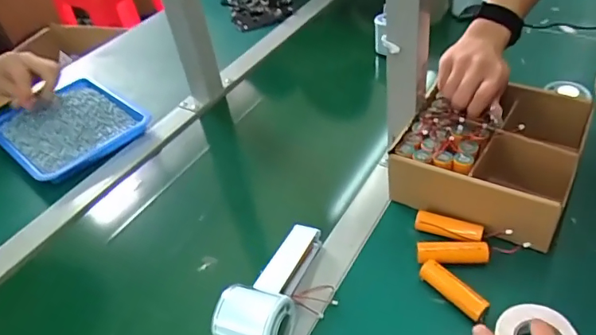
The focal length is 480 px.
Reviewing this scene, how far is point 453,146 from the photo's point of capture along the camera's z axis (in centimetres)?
52.5

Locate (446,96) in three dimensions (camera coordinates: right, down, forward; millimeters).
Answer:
(180, -86, 574)

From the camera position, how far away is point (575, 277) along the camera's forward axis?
48.2 cm

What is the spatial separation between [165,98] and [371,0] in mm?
668

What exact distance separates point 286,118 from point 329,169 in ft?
0.806

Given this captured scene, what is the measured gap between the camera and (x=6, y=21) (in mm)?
2393

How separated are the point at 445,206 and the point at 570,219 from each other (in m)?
0.141

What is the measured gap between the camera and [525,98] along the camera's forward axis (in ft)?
1.960

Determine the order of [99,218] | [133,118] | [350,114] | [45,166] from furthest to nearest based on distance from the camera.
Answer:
[350,114]
[99,218]
[133,118]
[45,166]

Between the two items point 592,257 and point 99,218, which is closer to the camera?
point 592,257

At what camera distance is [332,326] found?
472 millimetres

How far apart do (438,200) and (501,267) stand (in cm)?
9.4

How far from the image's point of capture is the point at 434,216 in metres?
0.529

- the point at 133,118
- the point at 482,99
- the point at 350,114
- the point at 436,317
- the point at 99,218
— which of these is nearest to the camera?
the point at 436,317

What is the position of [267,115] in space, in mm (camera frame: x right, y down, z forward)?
(-94, -164, 1526)

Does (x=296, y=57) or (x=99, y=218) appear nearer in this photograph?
(x=99, y=218)

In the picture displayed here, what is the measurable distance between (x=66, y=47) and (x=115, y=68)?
1171mm

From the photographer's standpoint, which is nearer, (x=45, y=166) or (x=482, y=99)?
(x=482, y=99)

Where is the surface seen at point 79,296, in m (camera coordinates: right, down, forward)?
(-0.478, 0.282, 1.096)

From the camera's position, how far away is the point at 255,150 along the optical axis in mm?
1582

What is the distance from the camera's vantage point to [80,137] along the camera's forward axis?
2.394 feet

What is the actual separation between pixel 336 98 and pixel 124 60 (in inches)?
29.32

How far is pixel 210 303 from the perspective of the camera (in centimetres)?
118.9
